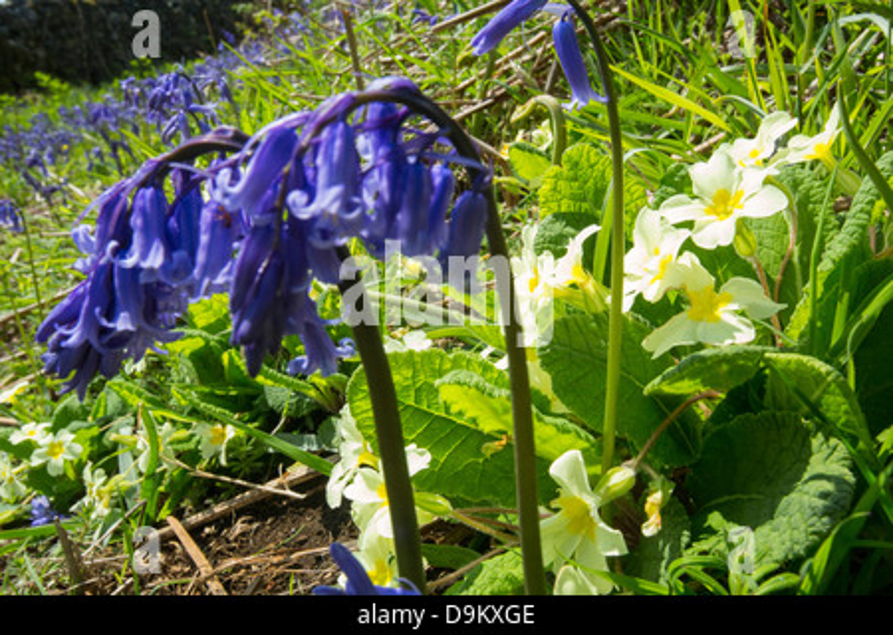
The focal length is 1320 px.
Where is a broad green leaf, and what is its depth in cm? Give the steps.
Location: (447, 429)
Edges: (362, 368), (544, 503)
Size in the image = √((544 - 362)² + (503 - 368)²) = 227 px
True size ≈ 6.4 cm
Distance from the camera = focal length × true size / size in the image = 1320 × 6.4 / 227 = 37.2 cm
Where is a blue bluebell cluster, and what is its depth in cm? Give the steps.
Location: (260, 233)
Edges: (38, 332), (455, 153)
Size in the image = √((455 - 38)² + (332 - 153)²) = 454 px
True size ≈ 8.8 cm
Distance from the camera = focal length × true size / size in the image = 1320 × 8.8 / 454 = 25.6 cm
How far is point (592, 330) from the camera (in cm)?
36.0
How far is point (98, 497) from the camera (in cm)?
51.1
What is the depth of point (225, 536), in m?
0.491
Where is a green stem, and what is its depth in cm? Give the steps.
Location: (510, 346)
Edges: (435, 104), (542, 592)
Size in the image = √((542 - 435)² + (592 - 104)²) = 500 px
True size ≈ 10.5 cm
Distance from the camera = focal length × true size / size in the image = 1320 × 10.5 / 500 = 27.7 cm
